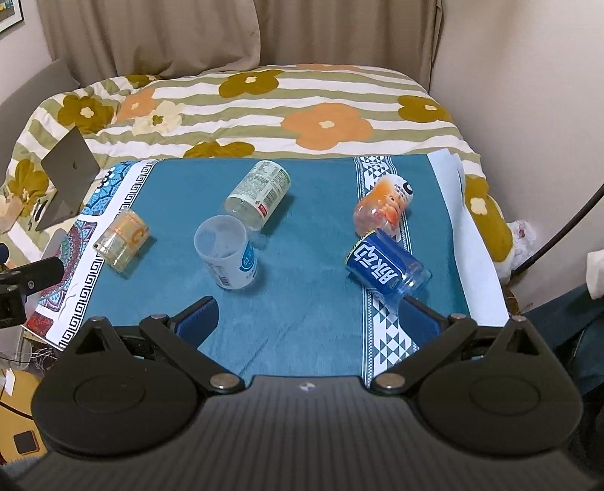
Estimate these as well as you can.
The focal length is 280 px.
Question: I'd like the distance from the camera to the teal cloth.
Answer: Approx. 0.312 metres

Question: I'd like the distance from the camera to the blue label seen at <248, 258>.
Answer: Approx. 0.304 metres

Question: I'd like the distance from the camera to the white cup.
Answer: Approx. 0.296 metres

Question: I'd like the distance from the camera to the laptop.
Answer: Approx. 0.661 metres

